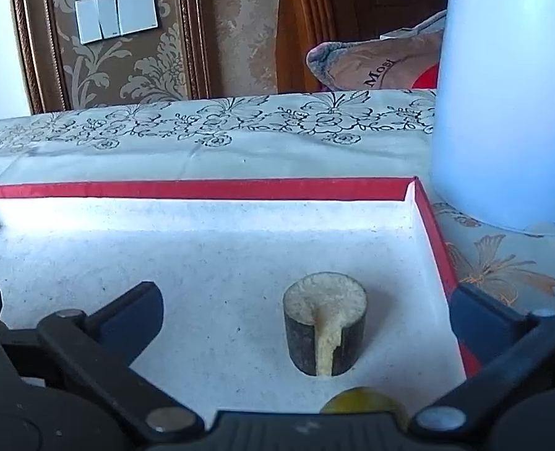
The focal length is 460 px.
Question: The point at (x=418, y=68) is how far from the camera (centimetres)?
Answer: About 91.7 cm.

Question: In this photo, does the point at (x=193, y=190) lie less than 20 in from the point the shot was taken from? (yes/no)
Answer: Yes.

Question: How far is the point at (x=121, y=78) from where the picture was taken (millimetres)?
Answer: Maybe 902 mm.

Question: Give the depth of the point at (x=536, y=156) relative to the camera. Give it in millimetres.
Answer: Approximately 249 mm.

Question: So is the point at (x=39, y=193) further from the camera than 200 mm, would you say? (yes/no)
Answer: Yes.

